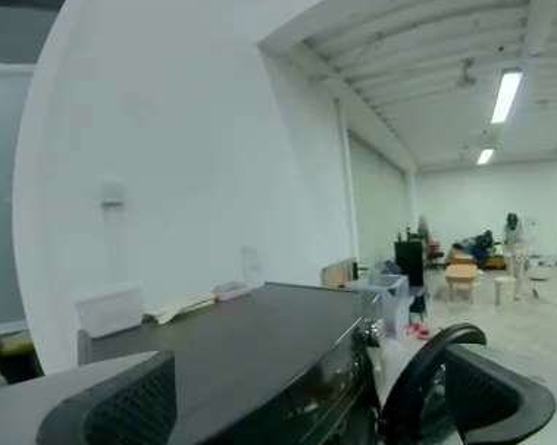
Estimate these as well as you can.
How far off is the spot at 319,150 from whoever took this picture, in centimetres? About 191.1 centimetres from the camera.
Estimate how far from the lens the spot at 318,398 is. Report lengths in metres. 0.250 metres.
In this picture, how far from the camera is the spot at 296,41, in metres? Its depth is about 1.414 metres.
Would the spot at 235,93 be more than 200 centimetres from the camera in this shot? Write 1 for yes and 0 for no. 0
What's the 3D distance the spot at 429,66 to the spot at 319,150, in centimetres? I get 155.3 centimetres.
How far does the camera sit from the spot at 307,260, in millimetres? 1649 millimetres, roughly.
